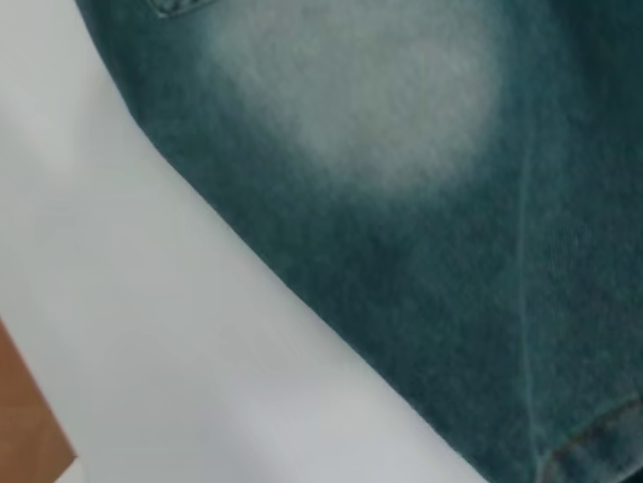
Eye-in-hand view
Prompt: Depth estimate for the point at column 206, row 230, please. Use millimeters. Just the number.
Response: 333

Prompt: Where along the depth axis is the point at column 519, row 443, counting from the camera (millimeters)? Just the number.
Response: 260

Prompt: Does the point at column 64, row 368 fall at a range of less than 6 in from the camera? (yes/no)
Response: No

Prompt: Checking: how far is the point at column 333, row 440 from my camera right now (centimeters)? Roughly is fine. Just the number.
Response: 29

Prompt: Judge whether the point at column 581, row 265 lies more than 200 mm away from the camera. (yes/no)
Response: Yes

